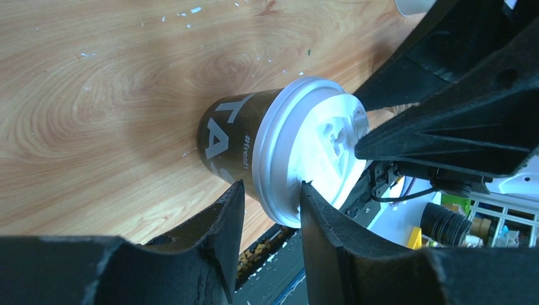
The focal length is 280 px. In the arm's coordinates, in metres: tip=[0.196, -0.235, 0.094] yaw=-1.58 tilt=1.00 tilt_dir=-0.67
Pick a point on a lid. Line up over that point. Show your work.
Lid: pixel (311, 146)
Where the gripper would land: (227, 173)
Error right in the image ≈ 0.012 m
Error up in the image ≈ 0.023 m
Image right, in the arm's axes = (cos(yaw), sin(yaw)) = (cos(-1.58), sin(-1.58)) = (-0.009, -1.000)
Image up, in the arm's axes = (-sin(yaw), cos(yaw)) = (1.000, -0.009)
Move = error right * image right + error up * image up = 0.012 * (-0.009, -1.000) + 0.023 * (1.000, -0.009) = (0.023, -0.012) m
Goal = tip + move = (0.196, -0.235) + (0.023, -0.012) = (0.219, -0.247) m
Length of the move = sqrt(0.023^2 + (-0.012)^2) = 0.026 m
Lined up before the move (within 0.02 m)? 0.026 >= 0.02, so no
